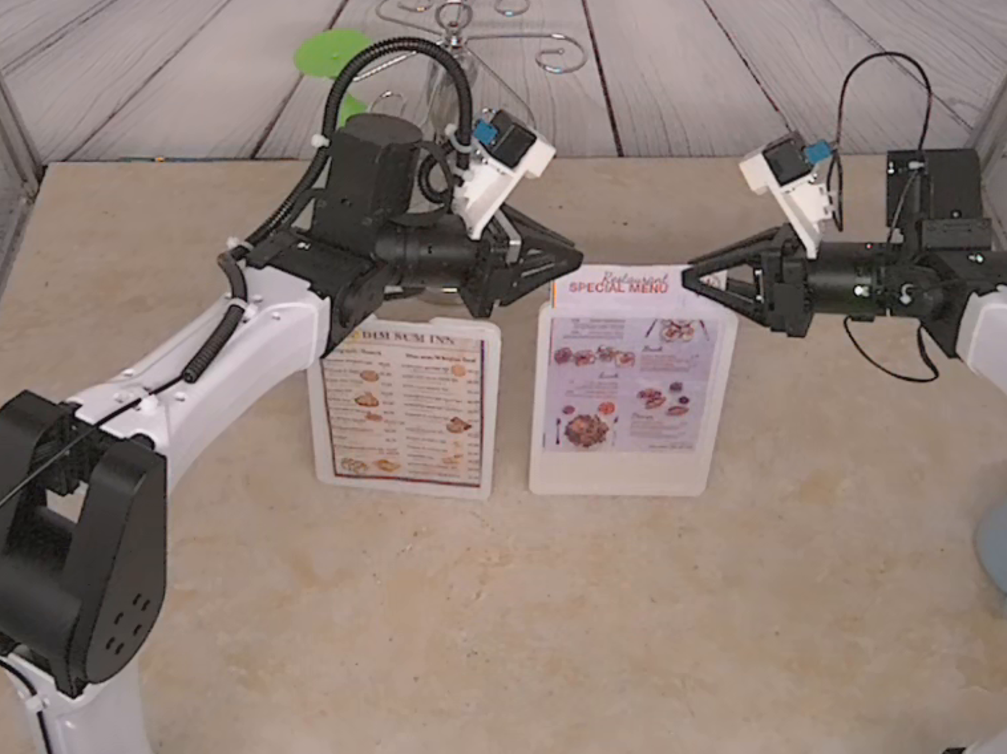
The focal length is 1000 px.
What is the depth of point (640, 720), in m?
0.827
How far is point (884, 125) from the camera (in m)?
1.243
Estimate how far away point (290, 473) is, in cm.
97.1
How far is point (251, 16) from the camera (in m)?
1.109
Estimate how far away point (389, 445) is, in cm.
92.4
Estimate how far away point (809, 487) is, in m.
0.956
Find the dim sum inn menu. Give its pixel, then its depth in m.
(407, 402), 0.883 m
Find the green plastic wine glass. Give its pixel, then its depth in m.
(322, 57), 0.940 m
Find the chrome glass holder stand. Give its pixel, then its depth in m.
(456, 23), 0.910 m
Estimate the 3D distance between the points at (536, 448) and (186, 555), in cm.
33.6
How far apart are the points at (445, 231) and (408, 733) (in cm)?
41.8
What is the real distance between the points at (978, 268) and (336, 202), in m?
0.427
